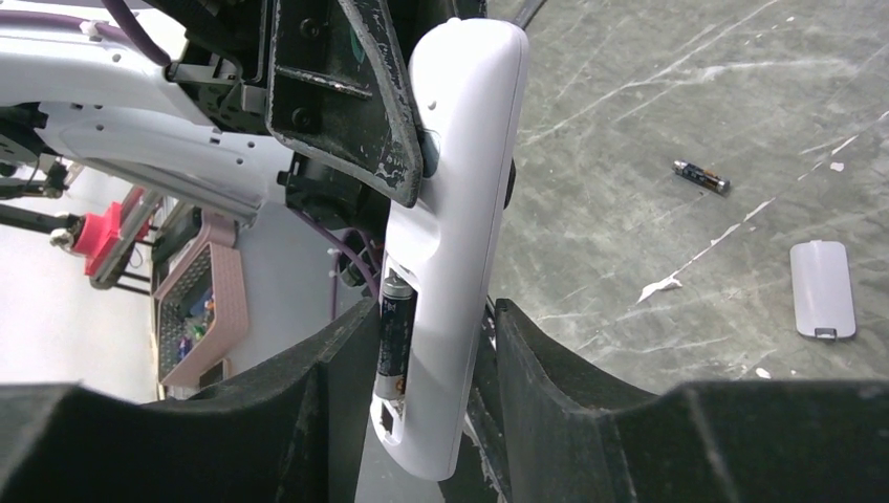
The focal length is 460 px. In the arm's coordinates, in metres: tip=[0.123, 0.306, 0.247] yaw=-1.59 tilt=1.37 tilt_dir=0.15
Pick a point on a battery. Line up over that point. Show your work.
Battery: at (396, 303)
Going straight down, the gripper lands at: (435, 306)
Offset right in the image ~ -0.003 m
Offset up in the image ~ -0.002 m
Image right, in the arm's axes = (cos(yaw), sin(yaw)) = (cos(-1.59), sin(-1.59)) = (-0.019, -1.000)
Image up, in the arm's axes = (-sin(yaw), cos(yaw)) = (1.000, -0.019)
Move = offset right * image right + offset up * image up = -0.003 * (-0.019, -1.000) + (-0.002) * (1.000, -0.019) = (-0.002, 0.003) m
Goal = tip + move = (0.123, 0.306) + (-0.002, 0.003) = (0.121, 0.309) m
Distance to move = sqrt((-0.002)**2 + 0.003**2) = 0.004 m
Lined up before moving (within 0.02 m)? 0.004 < 0.02, so yes
